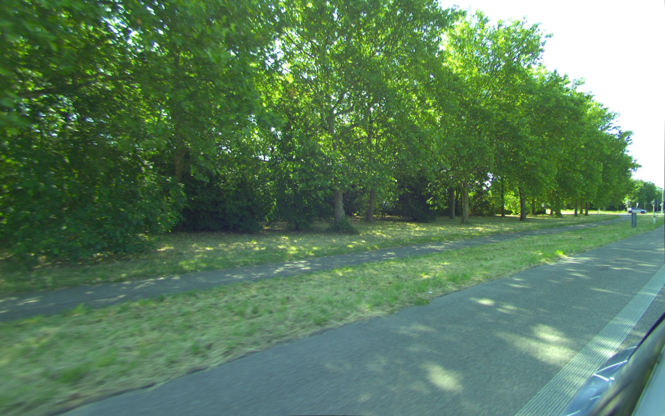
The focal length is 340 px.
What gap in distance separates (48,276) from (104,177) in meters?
3.13

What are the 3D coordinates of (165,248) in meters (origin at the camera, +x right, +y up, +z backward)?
(-6.04, -1.60, -12.80)

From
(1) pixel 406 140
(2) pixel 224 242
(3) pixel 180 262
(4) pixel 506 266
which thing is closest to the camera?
(4) pixel 506 266

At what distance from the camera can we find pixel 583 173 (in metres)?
32.2

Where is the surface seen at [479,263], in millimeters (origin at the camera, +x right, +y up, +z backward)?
(3739, -1430, -8516)

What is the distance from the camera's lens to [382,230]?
21.2 metres

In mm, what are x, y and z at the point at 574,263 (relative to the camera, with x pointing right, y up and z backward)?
(6510, -1509, -9082)

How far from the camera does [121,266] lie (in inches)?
367

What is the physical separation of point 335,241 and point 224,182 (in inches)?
220

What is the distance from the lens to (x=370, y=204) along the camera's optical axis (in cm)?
2814

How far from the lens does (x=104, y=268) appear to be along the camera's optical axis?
30.0 feet

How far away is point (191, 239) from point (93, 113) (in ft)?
24.9

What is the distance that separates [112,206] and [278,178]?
36.3 feet

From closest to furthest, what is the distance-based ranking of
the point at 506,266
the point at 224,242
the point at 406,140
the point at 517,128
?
the point at 506,266
the point at 224,242
the point at 406,140
the point at 517,128

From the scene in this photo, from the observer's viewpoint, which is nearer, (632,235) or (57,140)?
(57,140)

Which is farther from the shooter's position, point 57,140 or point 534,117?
point 534,117

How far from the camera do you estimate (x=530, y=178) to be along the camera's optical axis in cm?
2406

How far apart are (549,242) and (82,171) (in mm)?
17397

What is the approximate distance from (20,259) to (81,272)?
194cm

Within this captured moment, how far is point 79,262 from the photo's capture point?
9891 mm

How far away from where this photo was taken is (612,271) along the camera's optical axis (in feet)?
26.3

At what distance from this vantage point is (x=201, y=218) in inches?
701

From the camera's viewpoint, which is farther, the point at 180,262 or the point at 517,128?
the point at 517,128
